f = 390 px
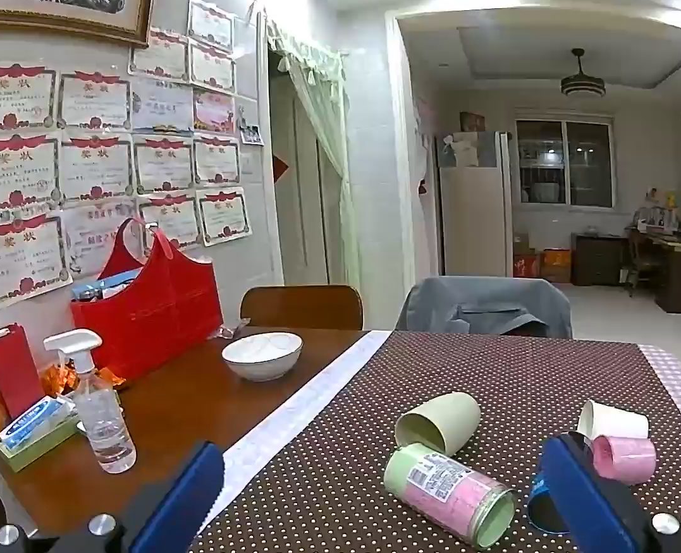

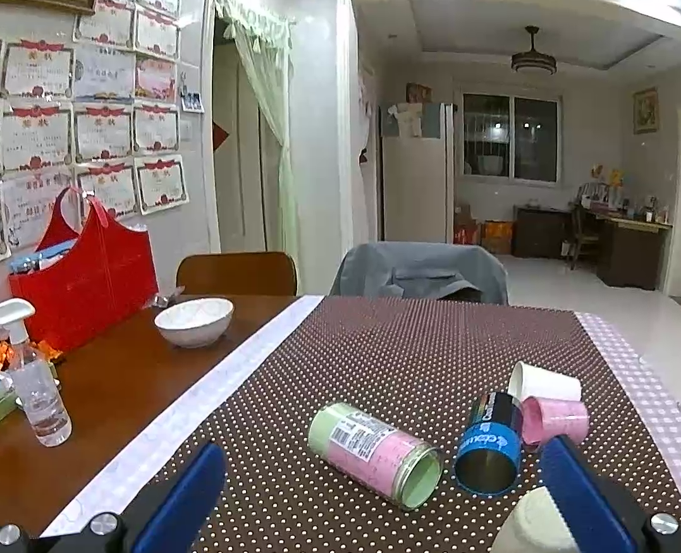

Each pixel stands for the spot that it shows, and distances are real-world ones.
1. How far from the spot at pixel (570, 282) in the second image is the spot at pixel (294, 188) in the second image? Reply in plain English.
A string stretched from the spot at pixel (294, 188) in the second image to the spot at pixel (570, 282) in the second image would measure 278 centimetres.
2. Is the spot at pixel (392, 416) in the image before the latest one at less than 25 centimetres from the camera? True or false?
False.
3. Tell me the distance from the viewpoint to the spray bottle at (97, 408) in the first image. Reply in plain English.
The spray bottle at (97, 408) in the first image has a depth from the camera of 45 centimetres.
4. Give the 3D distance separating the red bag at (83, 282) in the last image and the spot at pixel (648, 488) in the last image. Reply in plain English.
A string stretched from the red bag at (83, 282) in the last image to the spot at pixel (648, 488) in the last image would measure 109 centimetres.
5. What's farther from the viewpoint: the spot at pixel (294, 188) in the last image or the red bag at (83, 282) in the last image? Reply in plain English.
Between the spot at pixel (294, 188) in the last image and the red bag at (83, 282) in the last image, the more distant from the lens is the spot at pixel (294, 188) in the last image.
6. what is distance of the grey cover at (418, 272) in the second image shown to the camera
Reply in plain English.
The depth of the grey cover at (418, 272) in the second image shown is 112 centimetres.
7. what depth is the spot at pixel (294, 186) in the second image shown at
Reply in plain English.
Seen from the camera, the spot at pixel (294, 186) in the second image shown lies at a depth of 249 centimetres.
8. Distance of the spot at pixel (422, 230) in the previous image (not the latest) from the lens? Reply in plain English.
The spot at pixel (422, 230) in the previous image (not the latest) is at a depth of 285 centimetres.
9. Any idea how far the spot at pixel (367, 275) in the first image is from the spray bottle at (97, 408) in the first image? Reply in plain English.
The distance separating the spot at pixel (367, 275) in the first image and the spray bottle at (97, 408) in the first image is roughly 223 centimetres.
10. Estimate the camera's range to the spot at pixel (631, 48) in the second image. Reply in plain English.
Along the camera's viewing axis, the spot at pixel (631, 48) in the second image is 262 centimetres out.
